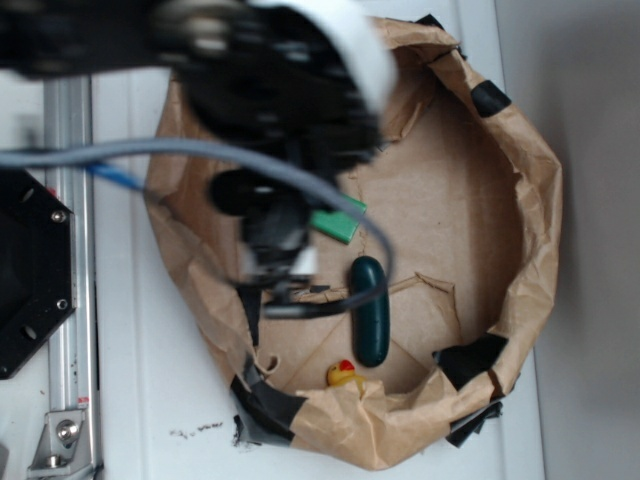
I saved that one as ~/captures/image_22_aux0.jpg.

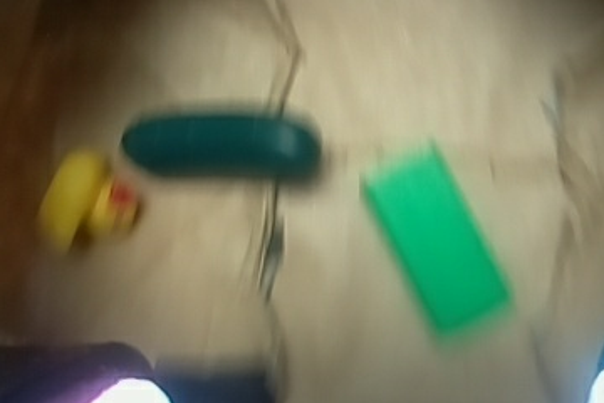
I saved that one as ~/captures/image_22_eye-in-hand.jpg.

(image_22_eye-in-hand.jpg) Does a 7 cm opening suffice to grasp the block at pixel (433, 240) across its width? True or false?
true
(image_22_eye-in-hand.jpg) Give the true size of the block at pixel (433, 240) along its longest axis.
6.4 cm
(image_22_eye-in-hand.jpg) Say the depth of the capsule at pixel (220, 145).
19.3 cm
